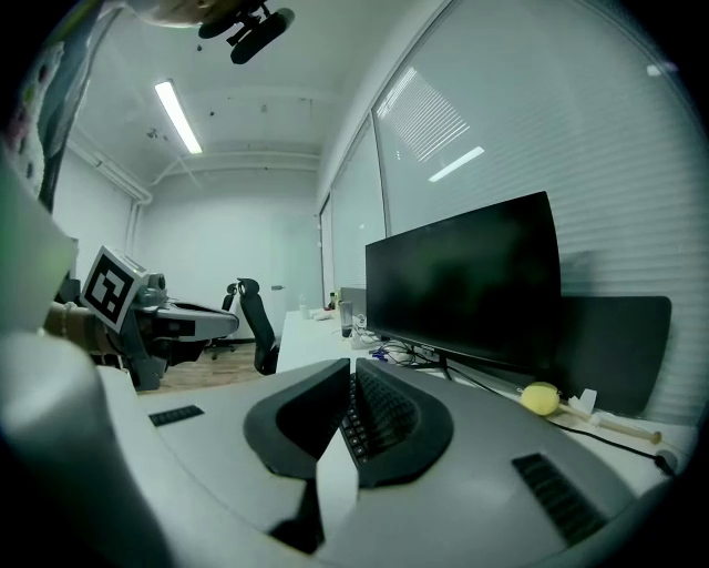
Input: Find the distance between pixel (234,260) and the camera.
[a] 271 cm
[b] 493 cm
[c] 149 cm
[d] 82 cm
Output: a
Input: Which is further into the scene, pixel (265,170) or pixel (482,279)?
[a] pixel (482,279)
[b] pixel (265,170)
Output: b
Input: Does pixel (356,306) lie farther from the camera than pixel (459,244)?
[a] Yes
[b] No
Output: a
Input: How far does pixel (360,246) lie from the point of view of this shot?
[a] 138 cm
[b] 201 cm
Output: a
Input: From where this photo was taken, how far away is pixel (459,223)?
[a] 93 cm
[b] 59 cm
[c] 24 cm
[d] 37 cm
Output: d
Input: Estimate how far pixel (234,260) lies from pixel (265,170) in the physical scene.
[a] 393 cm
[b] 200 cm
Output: b
